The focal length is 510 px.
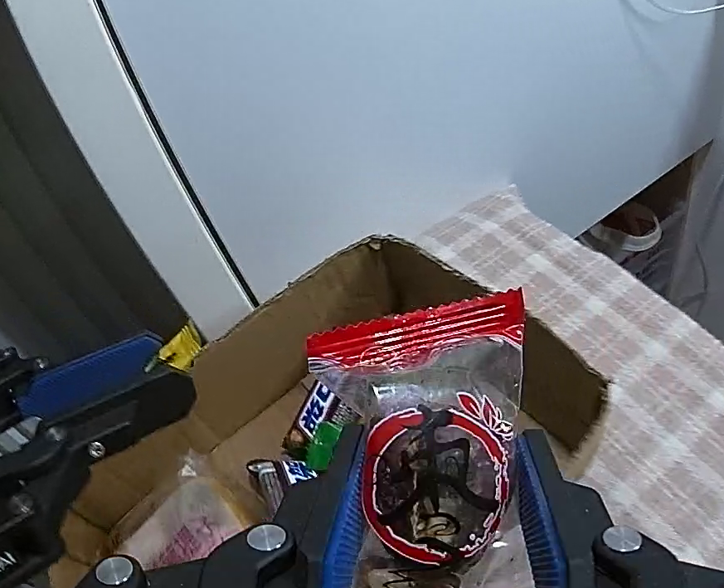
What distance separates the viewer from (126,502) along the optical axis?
26.3 cm

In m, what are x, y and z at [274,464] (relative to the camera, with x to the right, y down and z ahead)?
(-0.045, 0.084, 0.244)

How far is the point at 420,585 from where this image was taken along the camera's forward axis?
3.65 inches

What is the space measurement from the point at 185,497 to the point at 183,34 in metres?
0.225

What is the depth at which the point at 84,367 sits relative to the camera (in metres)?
0.163

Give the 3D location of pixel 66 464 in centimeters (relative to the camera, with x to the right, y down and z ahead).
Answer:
(-8.4, 4.5, 12.0)

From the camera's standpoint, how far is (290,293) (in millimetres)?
277

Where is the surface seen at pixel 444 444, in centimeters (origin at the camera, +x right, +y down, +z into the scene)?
(1.6, 3.1, 10.1)

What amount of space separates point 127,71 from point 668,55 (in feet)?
1.621

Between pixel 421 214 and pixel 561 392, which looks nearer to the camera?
pixel 561 392

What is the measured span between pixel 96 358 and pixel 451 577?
0.458ft

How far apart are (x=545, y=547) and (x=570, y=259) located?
0.269 m

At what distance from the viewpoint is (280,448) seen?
27.7 cm

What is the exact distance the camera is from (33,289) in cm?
37.5

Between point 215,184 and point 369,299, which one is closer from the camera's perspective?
point 215,184

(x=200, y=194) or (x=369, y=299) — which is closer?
(x=200, y=194)

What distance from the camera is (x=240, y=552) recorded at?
0.243 ft

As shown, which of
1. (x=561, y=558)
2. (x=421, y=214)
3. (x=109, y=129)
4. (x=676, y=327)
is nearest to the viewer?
(x=561, y=558)

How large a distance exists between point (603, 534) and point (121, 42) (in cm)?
26.9

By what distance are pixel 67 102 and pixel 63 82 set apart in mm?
10

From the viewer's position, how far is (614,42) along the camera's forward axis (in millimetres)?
376

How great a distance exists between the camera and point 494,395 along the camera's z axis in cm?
11.0

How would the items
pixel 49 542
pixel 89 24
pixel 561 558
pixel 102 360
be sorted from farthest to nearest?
pixel 89 24, pixel 102 360, pixel 49 542, pixel 561 558
